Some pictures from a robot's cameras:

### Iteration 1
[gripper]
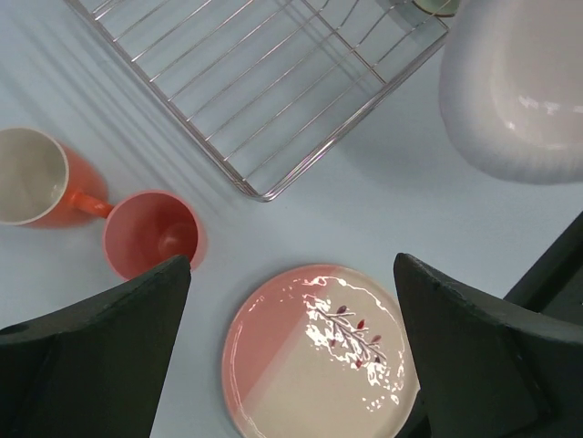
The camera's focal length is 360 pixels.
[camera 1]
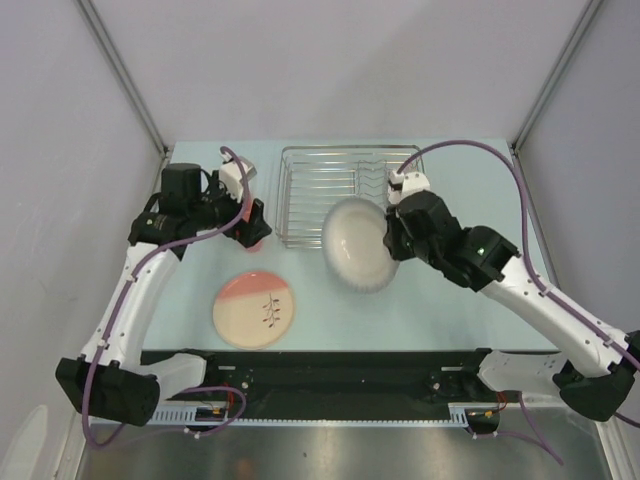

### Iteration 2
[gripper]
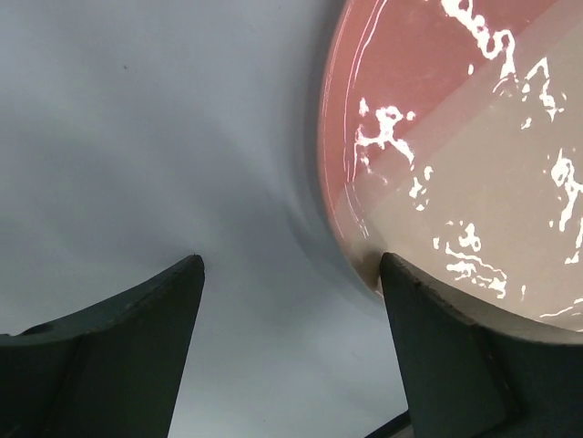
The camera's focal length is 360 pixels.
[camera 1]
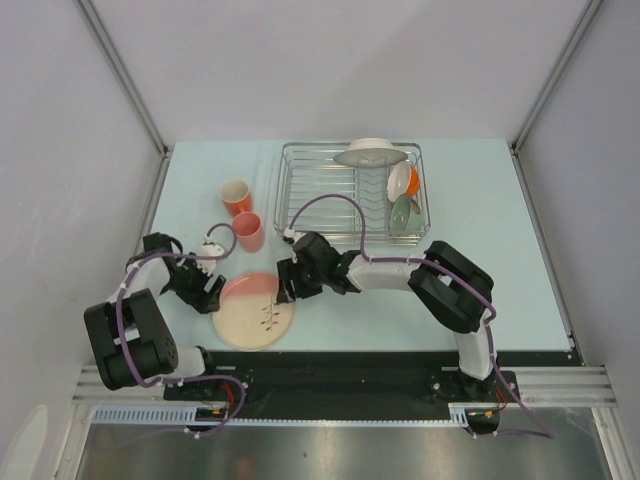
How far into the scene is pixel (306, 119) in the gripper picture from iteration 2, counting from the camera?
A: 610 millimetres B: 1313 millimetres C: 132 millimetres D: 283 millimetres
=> C
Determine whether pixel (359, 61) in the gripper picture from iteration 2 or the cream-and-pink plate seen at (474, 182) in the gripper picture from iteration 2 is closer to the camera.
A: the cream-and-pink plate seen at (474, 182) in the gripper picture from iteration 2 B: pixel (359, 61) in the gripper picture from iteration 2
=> B
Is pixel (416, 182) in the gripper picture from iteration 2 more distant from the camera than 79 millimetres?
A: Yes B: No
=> A
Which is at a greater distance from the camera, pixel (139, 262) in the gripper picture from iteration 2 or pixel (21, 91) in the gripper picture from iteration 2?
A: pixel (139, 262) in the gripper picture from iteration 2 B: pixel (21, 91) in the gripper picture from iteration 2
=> A
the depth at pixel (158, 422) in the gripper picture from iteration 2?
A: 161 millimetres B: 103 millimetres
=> B
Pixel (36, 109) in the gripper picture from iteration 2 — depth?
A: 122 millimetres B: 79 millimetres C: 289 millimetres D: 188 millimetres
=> A
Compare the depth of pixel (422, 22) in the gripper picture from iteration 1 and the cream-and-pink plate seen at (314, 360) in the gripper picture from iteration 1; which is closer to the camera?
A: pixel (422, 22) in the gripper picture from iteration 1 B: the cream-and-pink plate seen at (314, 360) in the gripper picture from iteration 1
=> B
